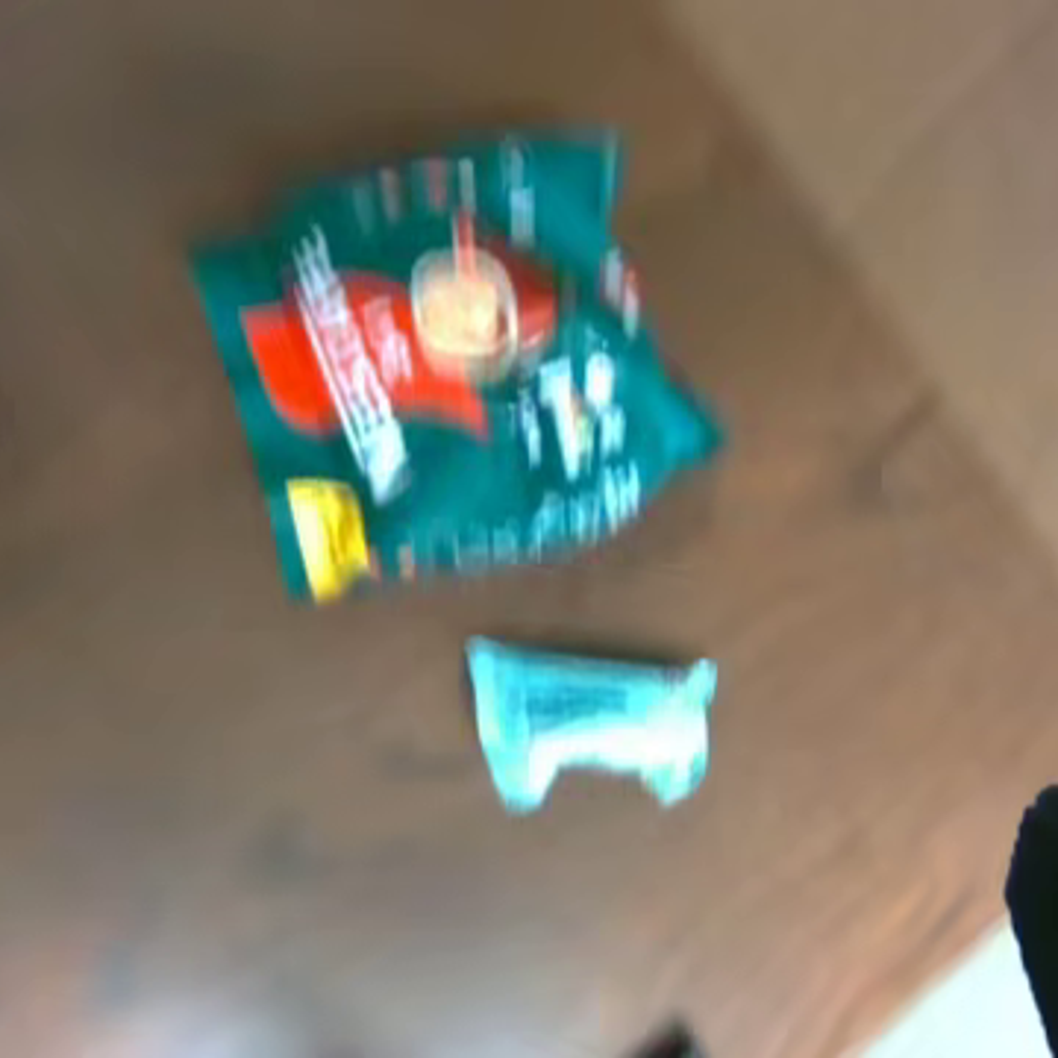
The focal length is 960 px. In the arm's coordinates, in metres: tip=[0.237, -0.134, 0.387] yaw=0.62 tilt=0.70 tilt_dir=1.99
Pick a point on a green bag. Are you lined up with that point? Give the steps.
Green bag: at (448, 354)
Spot straight below the gripper: (362, 793)
Offset right in the picture ≈ 0.028 m
Offset up in the picture ≈ 0.200 m
Picture right, in the arm's axes = (cos(yaw), sin(yaw)) = (cos(0.62), sin(0.62)) = (0.814, 0.581)
Picture up, in the arm's axes = (-sin(yaw), cos(yaw)) = (-0.581, 0.814)
Move = offset right · picture right + offset up · picture up = 0.028 · (0.814, 0.581) + 0.200 · (-0.581, 0.814) = (-0.093, 0.179) m
Target = tip + move = (0.237, -0.134) + (-0.093, 0.179) = (0.144, 0.045) m
Distance to move = √((-0.093)² + 0.179²) = 0.202 m
Lined up (within 0.02 m)? 0.202 ≥ 0.02, so no
